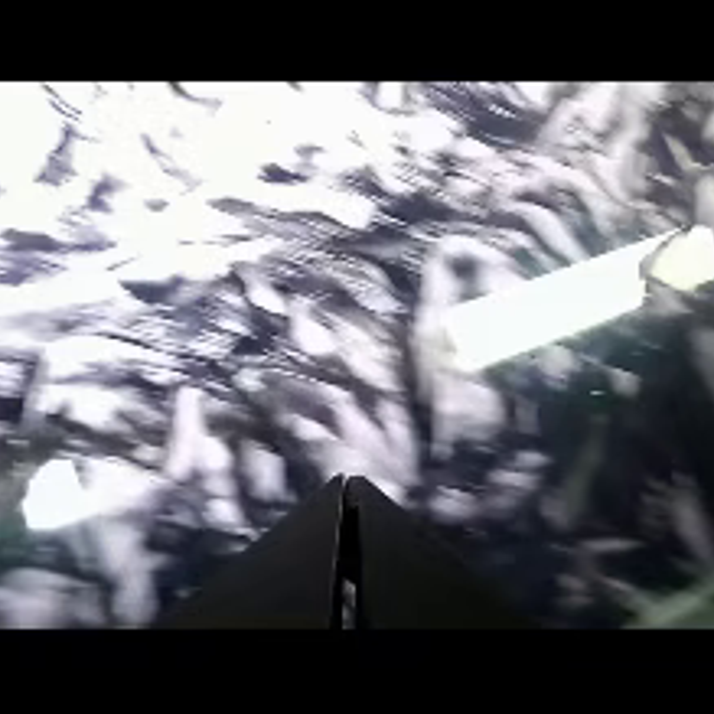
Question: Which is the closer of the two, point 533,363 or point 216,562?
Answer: It's point 216,562.

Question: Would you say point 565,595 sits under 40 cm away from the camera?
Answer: no

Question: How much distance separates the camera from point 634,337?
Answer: Approximately 56.0 cm.

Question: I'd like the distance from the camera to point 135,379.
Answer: Estimated at 41.7 cm.

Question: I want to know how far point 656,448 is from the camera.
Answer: Around 56.5 cm.

